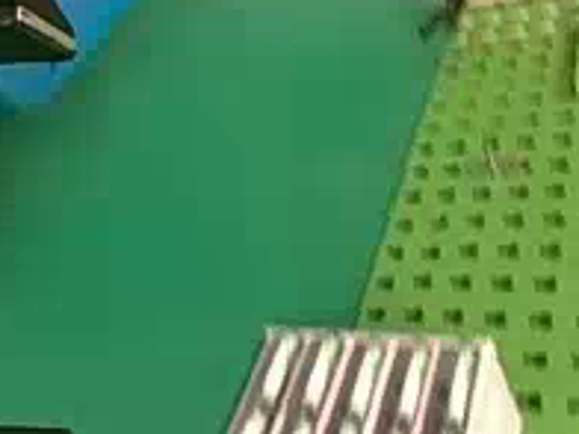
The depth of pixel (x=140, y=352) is 49 centimeters.
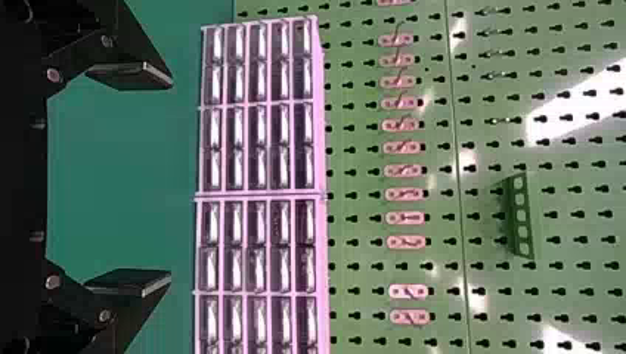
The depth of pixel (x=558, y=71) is 67 centimeters.
